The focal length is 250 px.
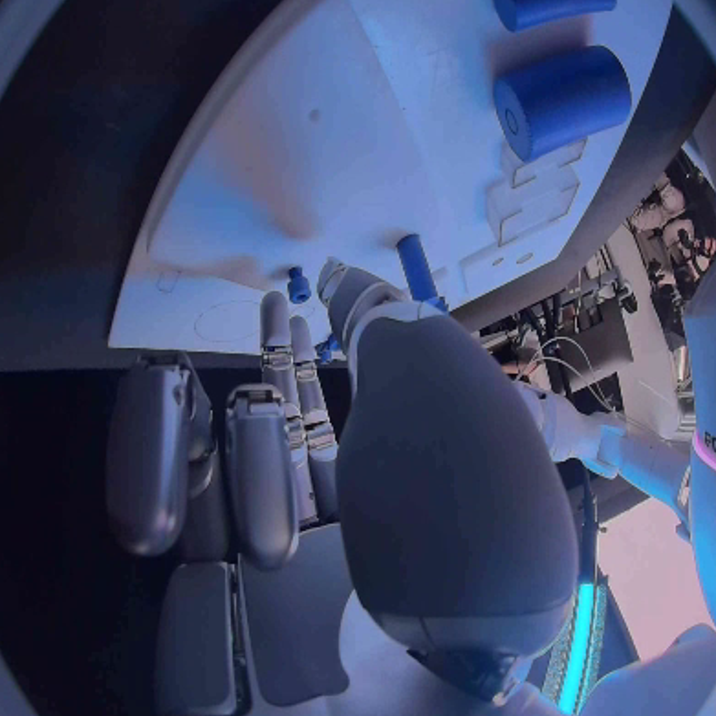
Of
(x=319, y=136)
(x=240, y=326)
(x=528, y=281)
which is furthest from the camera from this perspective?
(x=528, y=281)

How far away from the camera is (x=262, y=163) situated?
8.5cm

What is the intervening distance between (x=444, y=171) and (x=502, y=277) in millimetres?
235

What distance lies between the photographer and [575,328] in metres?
1.14

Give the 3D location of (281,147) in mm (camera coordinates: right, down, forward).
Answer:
(-30, -67, 82)

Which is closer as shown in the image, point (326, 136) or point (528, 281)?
point (326, 136)

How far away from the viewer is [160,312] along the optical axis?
13.9cm

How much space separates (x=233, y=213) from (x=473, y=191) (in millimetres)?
144

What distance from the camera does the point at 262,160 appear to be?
3.29 inches

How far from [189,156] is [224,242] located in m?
0.05

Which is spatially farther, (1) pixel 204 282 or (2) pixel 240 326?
(2) pixel 240 326

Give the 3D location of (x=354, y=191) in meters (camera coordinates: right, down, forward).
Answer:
(-0.002, -0.069, 0.117)

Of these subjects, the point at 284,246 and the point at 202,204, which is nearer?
the point at 202,204

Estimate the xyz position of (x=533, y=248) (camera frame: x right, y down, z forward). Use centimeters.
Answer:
(20.2, -10.5, 23.3)

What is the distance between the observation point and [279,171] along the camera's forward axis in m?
0.09

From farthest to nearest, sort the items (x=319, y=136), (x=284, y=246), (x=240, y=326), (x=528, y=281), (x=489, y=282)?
1. (x=528, y=281)
2. (x=489, y=282)
3. (x=240, y=326)
4. (x=284, y=246)
5. (x=319, y=136)

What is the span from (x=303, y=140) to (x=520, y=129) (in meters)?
0.09

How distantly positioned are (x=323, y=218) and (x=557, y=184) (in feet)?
0.51

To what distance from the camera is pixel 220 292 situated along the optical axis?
0.15m

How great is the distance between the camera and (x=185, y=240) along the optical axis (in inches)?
3.91

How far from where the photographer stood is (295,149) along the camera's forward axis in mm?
85

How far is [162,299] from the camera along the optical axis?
0.426 ft
